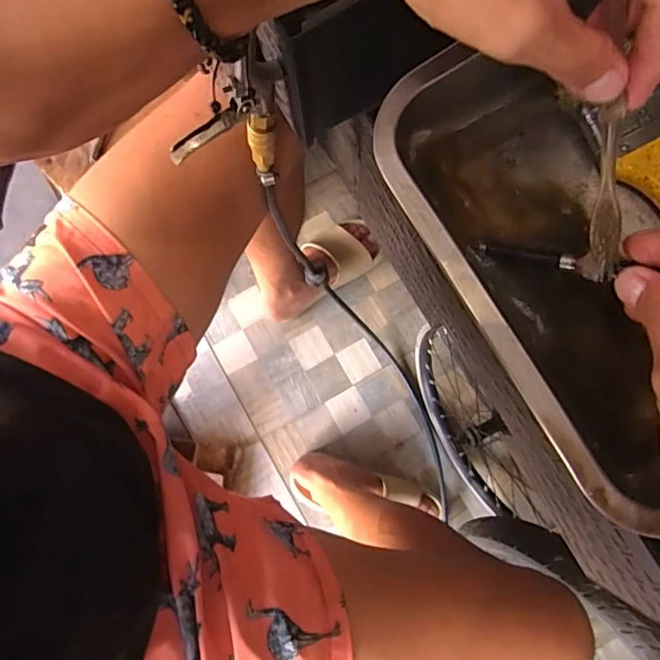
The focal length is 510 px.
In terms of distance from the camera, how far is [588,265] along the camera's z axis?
25.2 cm

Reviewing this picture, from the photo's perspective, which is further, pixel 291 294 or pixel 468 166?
pixel 291 294

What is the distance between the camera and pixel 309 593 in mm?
431

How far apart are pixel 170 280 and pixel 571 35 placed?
1.237 ft

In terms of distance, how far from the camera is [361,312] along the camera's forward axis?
3.339 feet

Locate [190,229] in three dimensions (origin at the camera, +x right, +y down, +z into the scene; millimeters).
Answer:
(-128, -92, 471)

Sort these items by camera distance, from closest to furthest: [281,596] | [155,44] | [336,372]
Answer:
[155,44] → [281,596] → [336,372]

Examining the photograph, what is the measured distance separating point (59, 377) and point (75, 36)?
0.286m

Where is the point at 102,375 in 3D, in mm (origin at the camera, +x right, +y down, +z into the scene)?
(-192, 38, 434)

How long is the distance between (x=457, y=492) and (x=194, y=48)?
2.868 ft

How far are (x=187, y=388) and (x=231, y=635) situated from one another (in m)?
0.623

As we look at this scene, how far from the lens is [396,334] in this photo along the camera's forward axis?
1.018m

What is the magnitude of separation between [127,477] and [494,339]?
0.950 feet

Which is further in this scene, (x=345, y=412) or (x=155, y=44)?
(x=345, y=412)

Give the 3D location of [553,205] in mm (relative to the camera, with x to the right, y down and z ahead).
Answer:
(126, -70, 291)

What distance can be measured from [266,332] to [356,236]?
256mm

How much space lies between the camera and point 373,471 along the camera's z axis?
927 millimetres

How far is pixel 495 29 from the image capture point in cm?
19.3

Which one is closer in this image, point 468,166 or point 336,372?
point 468,166

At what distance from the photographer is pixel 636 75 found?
0.221 m

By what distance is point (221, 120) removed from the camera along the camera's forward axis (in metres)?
0.354

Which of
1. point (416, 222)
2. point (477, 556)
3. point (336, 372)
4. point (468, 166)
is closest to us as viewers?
point (416, 222)

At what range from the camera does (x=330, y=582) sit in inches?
17.92
